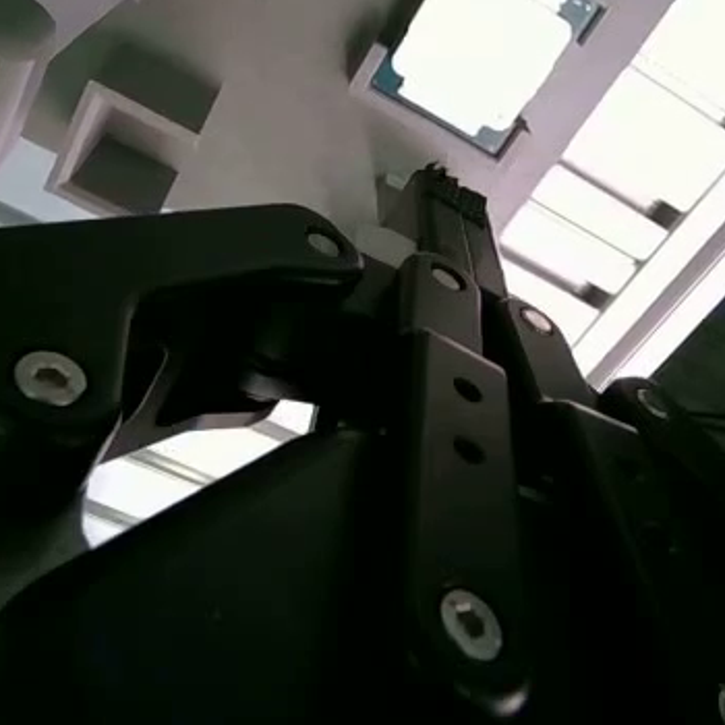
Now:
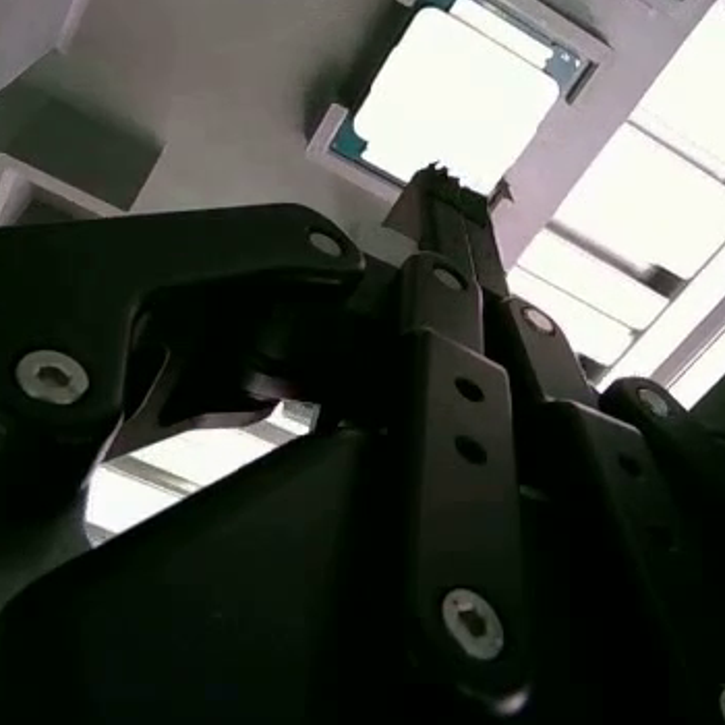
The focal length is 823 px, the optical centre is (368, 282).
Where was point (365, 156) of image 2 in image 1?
[402, 92]
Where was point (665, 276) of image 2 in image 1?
[666, 210]
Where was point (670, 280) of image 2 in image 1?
[670, 213]
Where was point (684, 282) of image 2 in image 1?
[682, 215]
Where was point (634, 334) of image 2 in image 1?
[637, 264]
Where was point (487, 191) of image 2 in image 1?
[505, 129]
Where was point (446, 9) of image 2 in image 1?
out of view
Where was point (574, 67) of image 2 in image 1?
[585, 11]
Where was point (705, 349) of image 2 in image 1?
[701, 278]
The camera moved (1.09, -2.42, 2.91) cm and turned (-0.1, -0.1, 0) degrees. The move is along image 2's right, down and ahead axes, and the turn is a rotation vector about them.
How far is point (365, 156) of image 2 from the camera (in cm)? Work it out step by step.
Same point in image 1: (402, 92)
Lens distortion: small
With the camera's turn undone = (402, 92) rotated by (0.1, 0.1, 0) degrees = (403, 90)
Shift in y = 90 − 156 = -66 px
Pixels from centre = 90 − 282 = -192 px
Depth = (focal length × move down − pixels from centre × move ahead) ÷ shift = (823 × (-2.42) − (-192) × 2.91) ÷ (-66) = (-1991.66 − (-558.72)) ÷ (-66) = -1432.94 ÷ (-66) = 21.7 cm
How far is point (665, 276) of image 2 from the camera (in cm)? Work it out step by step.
Same point in image 1: (666, 210)
Lens distortion: small
With the camera's turn undone = (666, 210) rotated by (0.1, 0.1, 0) degrees = (668, 209)
Shift in y = 209 − 276 = -67 px
Pixels from centre = 209 − 282 = -73 px
Depth = (focal length × move down − pixels from centre × move ahead) ÷ shift = (823 × (-2.42) − (-73) × 2.91) ÷ (-67) = (-1991.66 − (-212.43)) ÷ (-67) = -1779.23 ÷ (-67) = 26.6 cm
